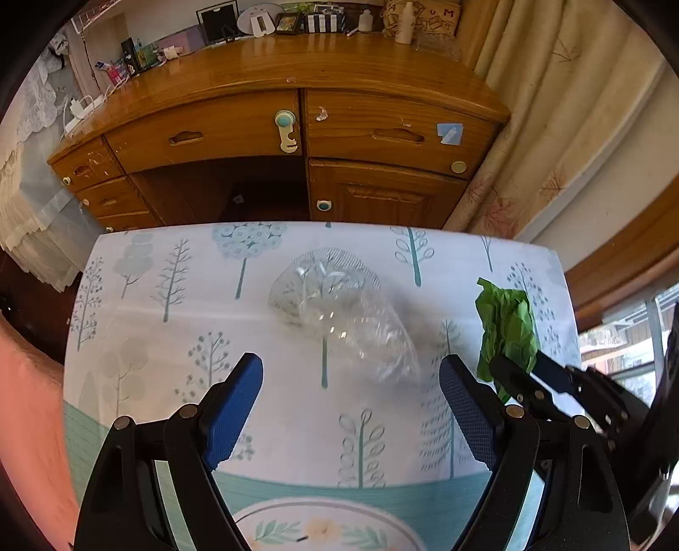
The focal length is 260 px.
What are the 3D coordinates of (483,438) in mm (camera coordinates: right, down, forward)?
(47, 51, 70)

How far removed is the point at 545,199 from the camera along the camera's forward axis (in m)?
0.299

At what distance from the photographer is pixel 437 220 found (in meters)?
0.589

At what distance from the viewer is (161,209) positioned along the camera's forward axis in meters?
0.633

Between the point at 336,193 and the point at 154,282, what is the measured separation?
0.421 metres

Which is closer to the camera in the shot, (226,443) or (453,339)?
(226,443)

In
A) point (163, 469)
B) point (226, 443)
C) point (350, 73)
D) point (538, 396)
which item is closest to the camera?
point (226, 443)

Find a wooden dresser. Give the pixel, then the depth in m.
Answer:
(297, 127), 0.394 m

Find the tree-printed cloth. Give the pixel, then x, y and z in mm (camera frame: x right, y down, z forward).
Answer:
[170, 297], at (-185, 8, 226)

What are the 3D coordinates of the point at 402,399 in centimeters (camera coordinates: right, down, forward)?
(4.7, 9.3, 20.4)

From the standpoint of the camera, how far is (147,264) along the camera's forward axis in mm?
239

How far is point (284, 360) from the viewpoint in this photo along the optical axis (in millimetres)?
211

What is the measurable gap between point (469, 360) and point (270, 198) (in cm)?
99.5

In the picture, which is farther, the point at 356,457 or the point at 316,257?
the point at 316,257

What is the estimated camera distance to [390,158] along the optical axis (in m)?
0.447

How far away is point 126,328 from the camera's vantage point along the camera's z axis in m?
0.209

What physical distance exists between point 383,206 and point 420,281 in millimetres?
371

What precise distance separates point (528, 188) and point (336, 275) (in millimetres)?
354

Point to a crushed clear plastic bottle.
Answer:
(340, 314)

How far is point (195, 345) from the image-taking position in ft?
0.688
